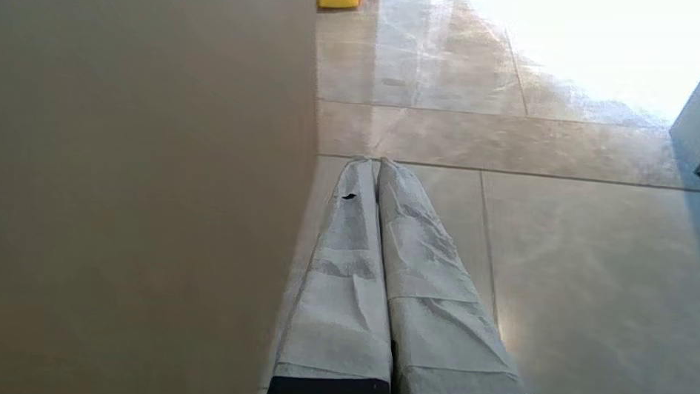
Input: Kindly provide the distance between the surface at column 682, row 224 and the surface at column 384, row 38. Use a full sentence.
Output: From the surface at column 682, row 224 to the surface at column 384, row 38 it is 107.2 cm.
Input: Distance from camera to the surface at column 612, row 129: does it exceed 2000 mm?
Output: Nope
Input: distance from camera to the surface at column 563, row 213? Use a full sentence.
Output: Looking through the camera, the surface at column 563, row 213 is about 110.6 cm away.
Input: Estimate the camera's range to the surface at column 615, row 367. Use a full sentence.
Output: The z-distance from the camera to the surface at column 615, row 367 is 84.2 cm.
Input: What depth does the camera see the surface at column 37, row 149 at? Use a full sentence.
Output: Measured from the camera, the surface at column 37, row 149 is 22.0 cm away.
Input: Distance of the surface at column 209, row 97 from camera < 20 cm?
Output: Nope
